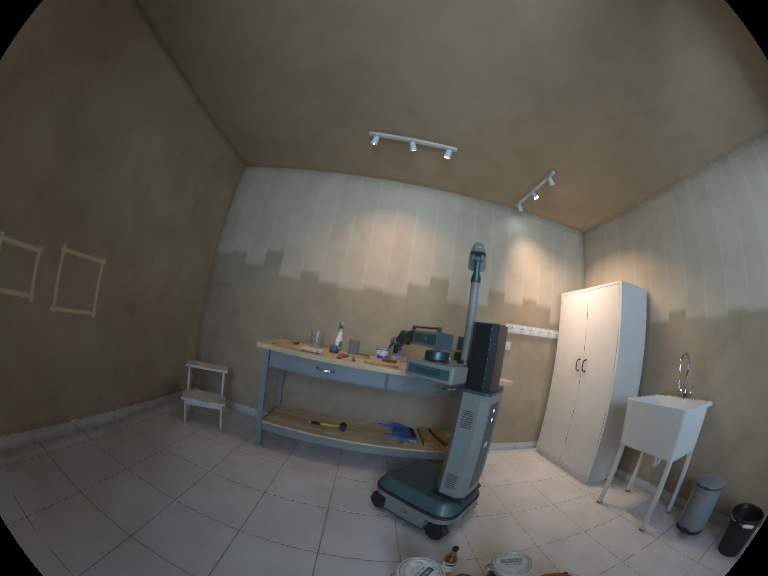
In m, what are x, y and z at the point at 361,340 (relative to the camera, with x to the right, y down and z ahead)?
(-0.211, 0.493, 2.489)

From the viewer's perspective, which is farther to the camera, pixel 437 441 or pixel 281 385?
pixel 281 385

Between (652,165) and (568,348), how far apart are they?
194.6 centimetres

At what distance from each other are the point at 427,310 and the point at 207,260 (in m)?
2.33

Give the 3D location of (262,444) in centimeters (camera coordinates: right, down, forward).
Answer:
(-100.1, 128.9, 180.2)

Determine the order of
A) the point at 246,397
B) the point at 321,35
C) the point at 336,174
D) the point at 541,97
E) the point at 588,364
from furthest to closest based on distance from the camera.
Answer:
the point at 336,174, the point at 246,397, the point at 588,364, the point at 541,97, the point at 321,35

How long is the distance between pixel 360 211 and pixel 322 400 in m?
1.92

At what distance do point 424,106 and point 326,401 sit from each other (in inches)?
104.08

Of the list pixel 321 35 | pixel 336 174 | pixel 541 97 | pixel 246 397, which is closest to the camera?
pixel 321 35

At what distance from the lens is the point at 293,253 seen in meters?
2.58

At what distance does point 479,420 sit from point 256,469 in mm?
1497

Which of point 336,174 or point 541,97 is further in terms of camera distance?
point 336,174

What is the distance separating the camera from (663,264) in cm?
147.6

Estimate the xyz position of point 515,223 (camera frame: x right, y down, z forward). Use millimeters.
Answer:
(1490, -731, 2743)

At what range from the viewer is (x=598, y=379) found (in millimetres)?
1726

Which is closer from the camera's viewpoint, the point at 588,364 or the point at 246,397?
the point at 588,364

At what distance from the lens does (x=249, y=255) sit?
8.385 feet

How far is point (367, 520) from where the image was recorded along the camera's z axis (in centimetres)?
114.6

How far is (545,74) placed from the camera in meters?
1.03

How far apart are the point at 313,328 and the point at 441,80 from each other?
230.5 cm

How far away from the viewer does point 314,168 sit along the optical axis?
267.8cm

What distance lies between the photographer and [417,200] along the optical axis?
2720mm

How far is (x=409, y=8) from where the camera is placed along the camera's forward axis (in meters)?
0.84
